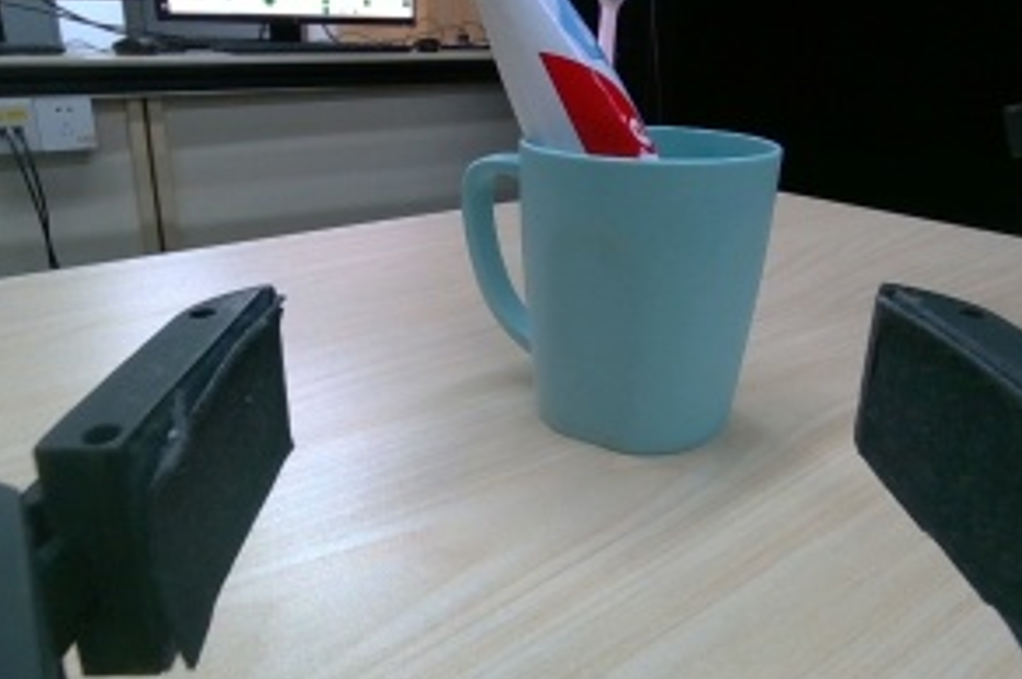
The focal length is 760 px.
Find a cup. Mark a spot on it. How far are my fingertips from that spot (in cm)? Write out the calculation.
Where the fingertips would meet: pixel (562, 331), depth ≈ 11.4 cm
Cup: pixel (628, 316), depth ≈ 24.0 cm
Ahead = object depth − fingertip depth = 24.0 − 11.4 = 12.6 cm
Right of the fingertips ≈ 3.2 cm
Down from the fingertips ≈ 0.4 cm
Straight-line distance = √(ahead² + right² + down²) = √(12.6² + 3.2² + 0.4²) = 13.0 cm
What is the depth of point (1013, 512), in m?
0.071
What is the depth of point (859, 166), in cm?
132.1
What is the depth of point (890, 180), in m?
1.275
